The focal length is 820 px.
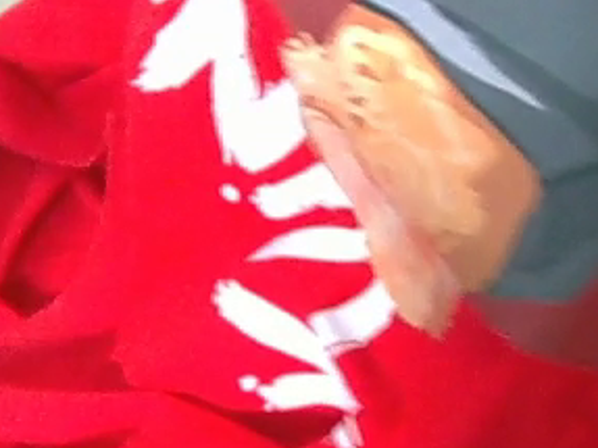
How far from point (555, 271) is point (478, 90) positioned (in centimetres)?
2.7

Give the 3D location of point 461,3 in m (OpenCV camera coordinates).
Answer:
(0.023, -0.030, 0.115)

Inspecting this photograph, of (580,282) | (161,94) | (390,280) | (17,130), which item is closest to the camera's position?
(580,282)

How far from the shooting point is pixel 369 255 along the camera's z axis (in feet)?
0.54

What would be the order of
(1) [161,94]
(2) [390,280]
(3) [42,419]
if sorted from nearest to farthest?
1. (2) [390,280]
2. (1) [161,94]
3. (3) [42,419]

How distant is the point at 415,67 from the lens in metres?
0.12

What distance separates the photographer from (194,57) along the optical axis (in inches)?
7.67

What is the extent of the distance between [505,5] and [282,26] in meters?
0.05

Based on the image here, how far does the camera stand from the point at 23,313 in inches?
12.29

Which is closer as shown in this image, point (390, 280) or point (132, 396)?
point (390, 280)

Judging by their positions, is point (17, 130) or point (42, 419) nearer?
point (42, 419)

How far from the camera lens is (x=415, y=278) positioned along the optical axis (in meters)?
0.15

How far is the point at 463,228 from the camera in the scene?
4.46 inches

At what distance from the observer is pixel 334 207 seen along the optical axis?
0.18 metres

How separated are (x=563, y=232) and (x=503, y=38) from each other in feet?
0.09

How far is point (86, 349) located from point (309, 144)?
10.6 cm

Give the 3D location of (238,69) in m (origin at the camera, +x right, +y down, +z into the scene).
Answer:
(-0.012, -0.033, 0.184)

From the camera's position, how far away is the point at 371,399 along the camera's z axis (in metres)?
0.15

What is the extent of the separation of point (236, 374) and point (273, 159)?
0.05m

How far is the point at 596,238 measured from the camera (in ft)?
0.35

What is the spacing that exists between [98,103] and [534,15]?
214 mm

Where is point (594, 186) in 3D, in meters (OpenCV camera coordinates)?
(0.040, -0.005, 0.108)

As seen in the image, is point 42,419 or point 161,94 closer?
point 161,94
